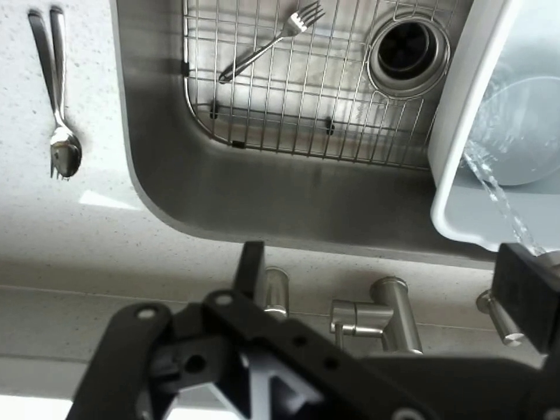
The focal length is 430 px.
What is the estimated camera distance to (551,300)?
123mm

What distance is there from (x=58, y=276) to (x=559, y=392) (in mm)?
634

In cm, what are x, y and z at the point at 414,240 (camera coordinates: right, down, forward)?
(19.5, 4.4, 61.0)

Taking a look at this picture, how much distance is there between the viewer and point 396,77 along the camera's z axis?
672mm

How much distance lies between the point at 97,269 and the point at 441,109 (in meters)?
0.546

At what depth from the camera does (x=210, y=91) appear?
671 millimetres

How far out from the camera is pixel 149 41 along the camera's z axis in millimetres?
509

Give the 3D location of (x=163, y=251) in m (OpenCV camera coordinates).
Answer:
(-0.153, 0.054, 0.568)

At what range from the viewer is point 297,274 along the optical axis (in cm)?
59.2

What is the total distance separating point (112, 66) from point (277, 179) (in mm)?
320

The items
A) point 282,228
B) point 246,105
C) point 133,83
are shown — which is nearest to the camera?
point 133,83

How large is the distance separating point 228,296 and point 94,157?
422 mm

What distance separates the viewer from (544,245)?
58.6 cm

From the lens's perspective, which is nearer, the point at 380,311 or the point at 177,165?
the point at 380,311

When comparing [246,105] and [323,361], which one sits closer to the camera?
[323,361]

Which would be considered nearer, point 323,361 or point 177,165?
point 323,361

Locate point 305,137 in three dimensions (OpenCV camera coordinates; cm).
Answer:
(4.3, -12.2, 72.0)

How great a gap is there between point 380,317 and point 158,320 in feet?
1.570

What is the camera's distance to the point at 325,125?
2.327ft

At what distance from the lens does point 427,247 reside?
602mm

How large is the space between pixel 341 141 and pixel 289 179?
0.382ft

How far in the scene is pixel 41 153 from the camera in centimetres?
48.2

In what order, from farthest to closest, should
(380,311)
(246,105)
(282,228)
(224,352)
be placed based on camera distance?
(246,105) > (282,228) > (380,311) > (224,352)
